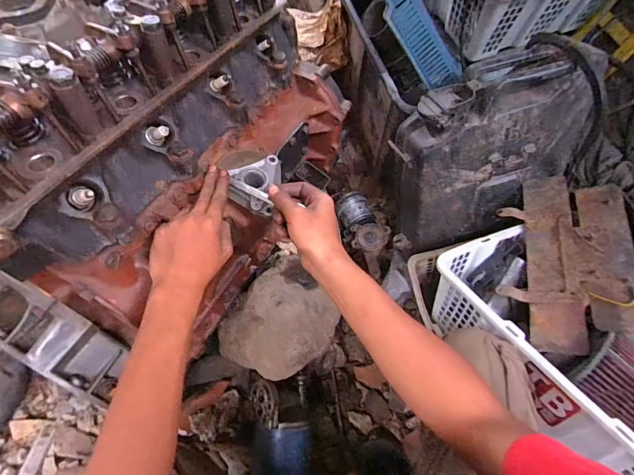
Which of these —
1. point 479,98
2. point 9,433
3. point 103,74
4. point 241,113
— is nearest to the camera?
point 103,74

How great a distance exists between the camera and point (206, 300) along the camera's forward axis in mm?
637

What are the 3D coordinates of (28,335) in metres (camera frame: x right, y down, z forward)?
(-0.348, 0.118, 0.450)

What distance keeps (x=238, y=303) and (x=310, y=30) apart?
0.754 m

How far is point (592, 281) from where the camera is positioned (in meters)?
0.536

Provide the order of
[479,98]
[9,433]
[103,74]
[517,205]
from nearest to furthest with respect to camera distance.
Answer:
[103,74] → [479,98] → [517,205] → [9,433]

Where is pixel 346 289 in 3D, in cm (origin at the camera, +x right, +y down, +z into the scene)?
(3.5, 5.9, 41.8)

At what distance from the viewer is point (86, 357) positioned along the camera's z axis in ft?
1.569

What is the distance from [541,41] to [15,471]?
49.27 inches

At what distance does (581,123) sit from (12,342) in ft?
3.020

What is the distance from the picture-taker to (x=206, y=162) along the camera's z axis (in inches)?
19.20

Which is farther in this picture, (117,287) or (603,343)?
(603,343)

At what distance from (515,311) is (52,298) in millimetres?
687

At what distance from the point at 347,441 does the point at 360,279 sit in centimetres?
51.1

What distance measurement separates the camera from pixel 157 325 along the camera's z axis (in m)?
0.386

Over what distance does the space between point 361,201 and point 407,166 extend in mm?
262

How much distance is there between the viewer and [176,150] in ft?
1.374

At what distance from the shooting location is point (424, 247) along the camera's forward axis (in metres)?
0.738

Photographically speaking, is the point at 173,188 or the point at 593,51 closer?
the point at 173,188

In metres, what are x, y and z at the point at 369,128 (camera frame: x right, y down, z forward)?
(0.138, -0.287, 0.926)

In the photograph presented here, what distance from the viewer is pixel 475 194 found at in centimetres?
67.2

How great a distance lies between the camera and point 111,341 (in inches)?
19.48
